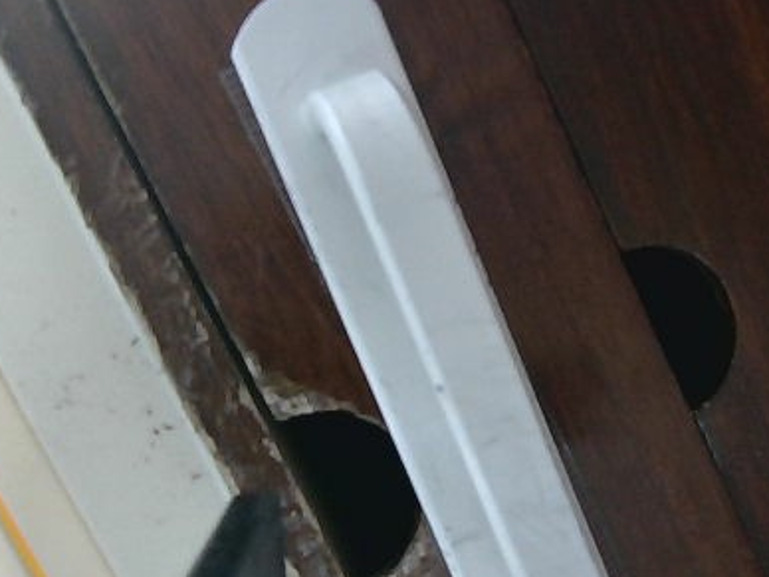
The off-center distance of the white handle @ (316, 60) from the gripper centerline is 4.6 cm left.
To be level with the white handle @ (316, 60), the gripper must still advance 3.0 cm.
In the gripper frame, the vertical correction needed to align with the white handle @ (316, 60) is 7.2 cm up.
